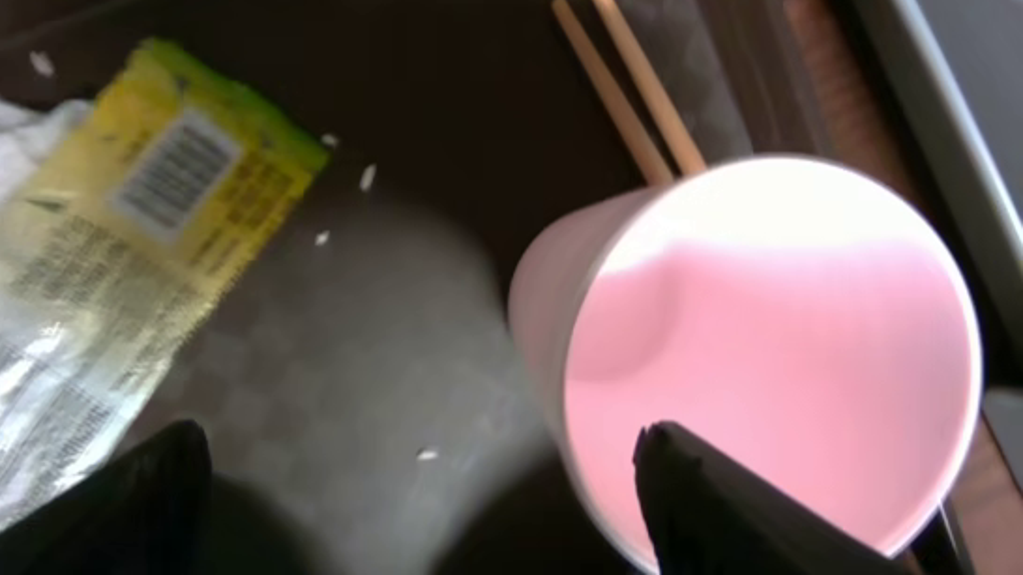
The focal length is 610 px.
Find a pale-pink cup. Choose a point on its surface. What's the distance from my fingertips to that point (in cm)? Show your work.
Where the fingertips would meet: pixel (421, 454), depth ≈ 9.5 cm
Pale-pink cup: pixel (800, 302), depth ≈ 12.9 cm
Ahead = object depth - fingertip depth = 12.9 - 9.5 = 3.4 cm
Right of the fingertips ≈ 8.1 cm
Down from the fingertips ≈ -2.0 cm
Straight-line distance = √(ahead² + right² + down²) = √(3.4² + 8.1² + (-2.0)²) = 9.0 cm
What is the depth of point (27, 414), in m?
0.128
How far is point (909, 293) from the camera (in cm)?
10.8
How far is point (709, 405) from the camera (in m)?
0.151
